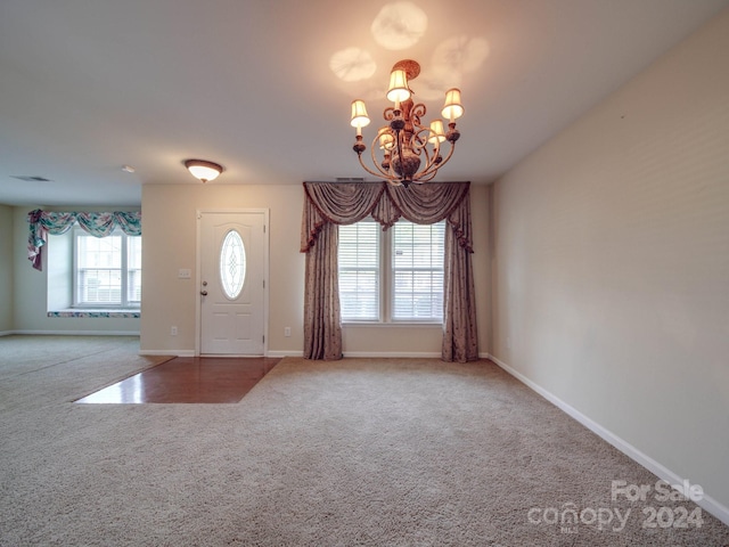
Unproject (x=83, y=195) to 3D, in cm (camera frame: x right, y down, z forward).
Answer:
(-469, -130, 505)

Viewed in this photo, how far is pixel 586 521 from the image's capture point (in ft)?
4.73

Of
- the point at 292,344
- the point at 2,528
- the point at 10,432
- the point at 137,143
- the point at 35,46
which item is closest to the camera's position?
the point at 2,528

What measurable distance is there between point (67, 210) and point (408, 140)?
281 inches

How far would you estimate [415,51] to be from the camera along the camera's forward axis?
175 cm

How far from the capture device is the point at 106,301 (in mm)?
5977

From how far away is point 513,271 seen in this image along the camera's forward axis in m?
3.60

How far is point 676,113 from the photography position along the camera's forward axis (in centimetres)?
169

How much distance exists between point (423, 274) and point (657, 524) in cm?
316

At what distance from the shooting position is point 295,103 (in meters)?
2.29

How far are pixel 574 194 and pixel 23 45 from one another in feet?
12.5

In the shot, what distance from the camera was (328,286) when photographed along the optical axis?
418cm

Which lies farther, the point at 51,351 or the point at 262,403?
the point at 51,351

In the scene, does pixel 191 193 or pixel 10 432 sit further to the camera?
pixel 191 193

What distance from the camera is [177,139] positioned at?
292 centimetres

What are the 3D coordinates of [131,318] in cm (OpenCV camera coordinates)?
(-449, 87, 582)

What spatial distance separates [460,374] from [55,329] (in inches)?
290

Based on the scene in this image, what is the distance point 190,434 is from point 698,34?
3.89m

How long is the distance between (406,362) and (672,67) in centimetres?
351

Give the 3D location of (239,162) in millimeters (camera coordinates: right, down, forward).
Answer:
(-1444, -1286, 3494)

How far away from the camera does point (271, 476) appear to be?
1741mm

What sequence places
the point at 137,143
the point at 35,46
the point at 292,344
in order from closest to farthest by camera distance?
the point at 35,46, the point at 137,143, the point at 292,344

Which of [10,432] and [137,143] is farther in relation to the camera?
[137,143]
